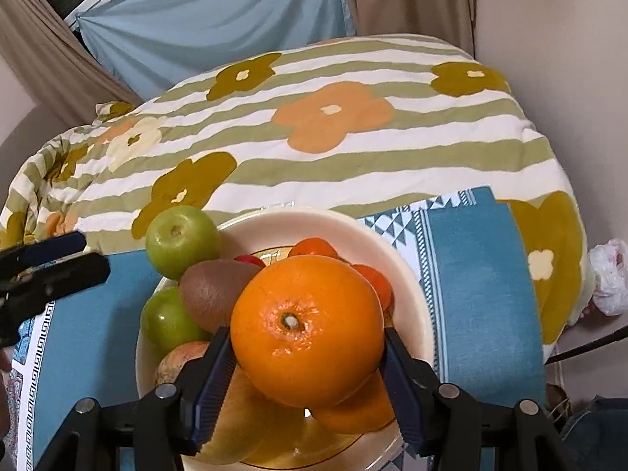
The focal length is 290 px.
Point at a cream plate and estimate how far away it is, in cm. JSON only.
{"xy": [279, 226], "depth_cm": 21.6}
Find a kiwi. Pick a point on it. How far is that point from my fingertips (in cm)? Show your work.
Where the fingertips would meet: pixel (307, 340), depth ≈ 12.9 cm
Kiwi: pixel (210, 286), depth ≈ 15.3 cm
Ahead = object depth - fingertip depth = 15.3 - 12.9 = 2.4 cm
Right of the fingertips ≈ -5.3 cm
Down from the fingertips ≈ -2.2 cm
Total distance = √(ahead² + right² + down²) = √(2.4² + (-5.3)² + (-2.2)²) = 6.2 cm
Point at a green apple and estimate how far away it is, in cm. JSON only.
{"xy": [181, 237], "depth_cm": 16.8}
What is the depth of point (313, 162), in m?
0.56
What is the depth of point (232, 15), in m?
0.94
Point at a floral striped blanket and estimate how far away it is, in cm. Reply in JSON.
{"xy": [352, 126], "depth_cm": 57.9}
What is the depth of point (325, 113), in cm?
61.9
